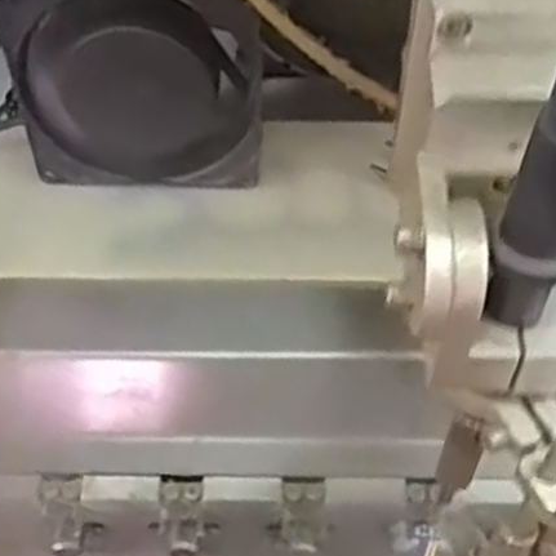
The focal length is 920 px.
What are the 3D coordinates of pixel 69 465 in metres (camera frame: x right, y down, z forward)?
(-0.081, 0.072, 0.346)

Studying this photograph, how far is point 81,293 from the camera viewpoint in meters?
0.379

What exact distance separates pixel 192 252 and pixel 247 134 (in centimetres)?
5.1

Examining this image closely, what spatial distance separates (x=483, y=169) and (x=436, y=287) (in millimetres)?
31

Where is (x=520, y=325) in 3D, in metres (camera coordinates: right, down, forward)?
(0.058, 0.012, 0.223)

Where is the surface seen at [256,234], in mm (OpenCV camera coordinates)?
(-9, -17, 374)

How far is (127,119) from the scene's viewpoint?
0.356 meters

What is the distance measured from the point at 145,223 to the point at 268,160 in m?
0.059

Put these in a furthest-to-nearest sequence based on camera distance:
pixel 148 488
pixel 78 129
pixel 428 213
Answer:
pixel 78 129
pixel 148 488
pixel 428 213

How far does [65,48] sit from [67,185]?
63 millimetres

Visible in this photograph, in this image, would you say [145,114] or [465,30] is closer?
[465,30]

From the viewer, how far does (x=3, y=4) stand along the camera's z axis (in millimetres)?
326

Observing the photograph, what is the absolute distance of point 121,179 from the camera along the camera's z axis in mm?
388

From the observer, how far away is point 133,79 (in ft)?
1.118

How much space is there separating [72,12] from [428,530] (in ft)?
0.732

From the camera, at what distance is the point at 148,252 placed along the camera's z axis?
0.367m

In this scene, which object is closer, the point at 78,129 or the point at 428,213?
the point at 428,213

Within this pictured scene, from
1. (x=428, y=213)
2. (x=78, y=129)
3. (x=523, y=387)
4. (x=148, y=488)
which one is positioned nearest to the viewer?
(x=428, y=213)

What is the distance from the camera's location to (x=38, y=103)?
0.354 m

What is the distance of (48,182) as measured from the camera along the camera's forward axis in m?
0.385

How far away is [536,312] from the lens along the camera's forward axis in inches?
8.82

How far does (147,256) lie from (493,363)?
180 mm
